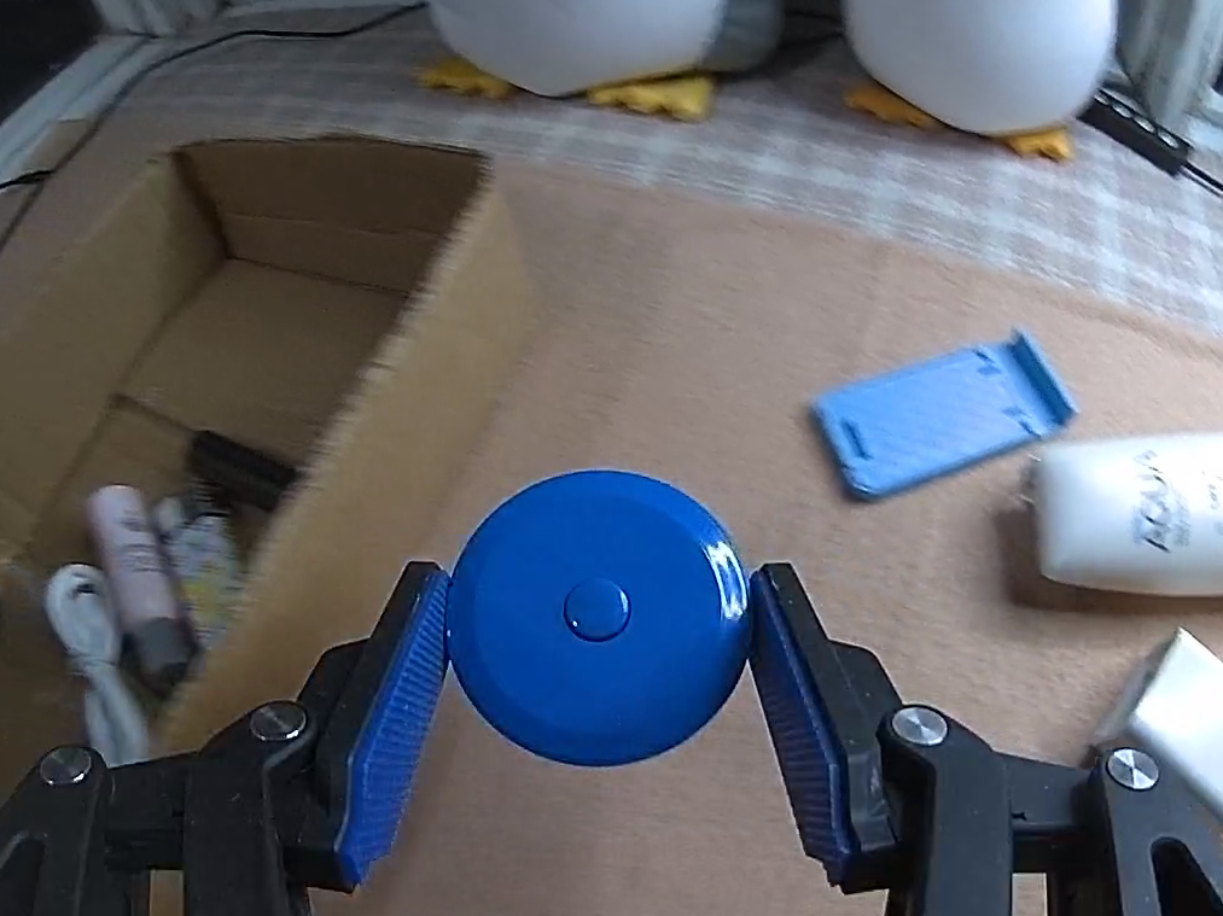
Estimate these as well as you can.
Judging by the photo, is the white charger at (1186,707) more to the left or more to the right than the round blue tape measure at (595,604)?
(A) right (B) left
A
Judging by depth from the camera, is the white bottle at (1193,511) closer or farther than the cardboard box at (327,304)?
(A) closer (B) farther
A
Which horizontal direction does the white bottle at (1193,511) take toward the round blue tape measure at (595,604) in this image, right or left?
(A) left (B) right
A
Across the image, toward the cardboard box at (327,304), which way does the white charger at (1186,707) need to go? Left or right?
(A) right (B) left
B
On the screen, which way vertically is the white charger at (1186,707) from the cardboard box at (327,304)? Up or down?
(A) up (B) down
B
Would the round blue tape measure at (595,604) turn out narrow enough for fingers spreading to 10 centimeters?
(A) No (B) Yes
B
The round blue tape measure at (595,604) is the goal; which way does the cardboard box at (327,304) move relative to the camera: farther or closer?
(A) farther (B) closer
B
